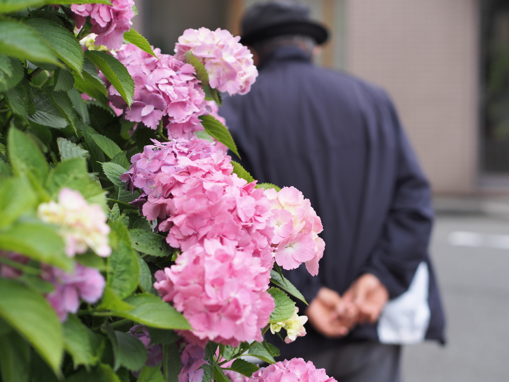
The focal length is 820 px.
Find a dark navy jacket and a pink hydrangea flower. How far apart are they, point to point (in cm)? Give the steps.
Dark navy jacket: pixel (344, 187), depth ~ 211.2 cm
Pink hydrangea flower: pixel (217, 293), depth ~ 89.3 cm
Difference across the image ~ 29.9 cm
Depth difference = 211.2 - 89.3 = 121.9 cm
Distance = sqrt(difference across the image**2 + depth difference**2) = sqrt(29.9**2 + 121.9**2) = 125.5 cm
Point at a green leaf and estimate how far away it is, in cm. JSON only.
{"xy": [152, 313], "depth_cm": 88.4}
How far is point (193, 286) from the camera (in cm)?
89.1
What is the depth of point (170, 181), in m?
0.962
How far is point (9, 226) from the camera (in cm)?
80.5
